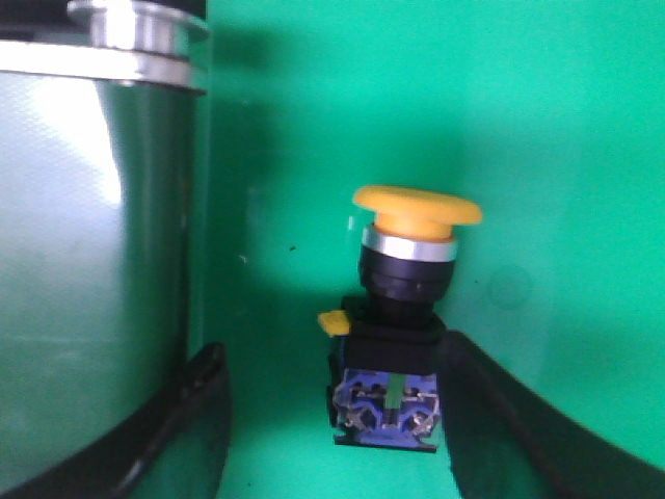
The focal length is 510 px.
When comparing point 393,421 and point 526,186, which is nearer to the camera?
point 393,421

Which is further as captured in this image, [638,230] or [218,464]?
[638,230]

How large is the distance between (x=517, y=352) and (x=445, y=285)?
0.188 feet

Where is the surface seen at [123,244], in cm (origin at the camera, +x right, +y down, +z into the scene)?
(-4.2, 0.2, 10.4)

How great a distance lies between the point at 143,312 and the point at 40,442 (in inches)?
1.33

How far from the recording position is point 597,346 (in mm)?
193

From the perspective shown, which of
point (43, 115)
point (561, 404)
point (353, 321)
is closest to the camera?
point (43, 115)

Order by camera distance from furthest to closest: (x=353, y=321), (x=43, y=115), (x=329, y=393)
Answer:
(x=329, y=393) → (x=353, y=321) → (x=43, y=115)

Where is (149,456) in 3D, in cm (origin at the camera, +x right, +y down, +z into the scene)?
(-2.5, 3.0, 7.1)

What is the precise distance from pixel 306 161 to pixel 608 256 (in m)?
0.116

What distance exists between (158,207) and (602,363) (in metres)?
0.172

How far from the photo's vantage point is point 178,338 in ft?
0.386

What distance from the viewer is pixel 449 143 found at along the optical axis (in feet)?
0.586

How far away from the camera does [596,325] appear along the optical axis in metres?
0.192

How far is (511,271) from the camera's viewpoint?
7.34 inches

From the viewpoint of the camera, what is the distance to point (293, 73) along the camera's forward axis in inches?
6.68

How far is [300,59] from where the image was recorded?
169mm

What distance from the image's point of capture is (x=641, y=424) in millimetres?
199

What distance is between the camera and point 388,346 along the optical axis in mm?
150

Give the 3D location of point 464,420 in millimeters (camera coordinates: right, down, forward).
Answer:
(25, 34, 96)

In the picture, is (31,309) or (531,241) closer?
(31,309)

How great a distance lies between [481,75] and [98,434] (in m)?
0.156

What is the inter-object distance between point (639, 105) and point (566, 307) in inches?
3.01
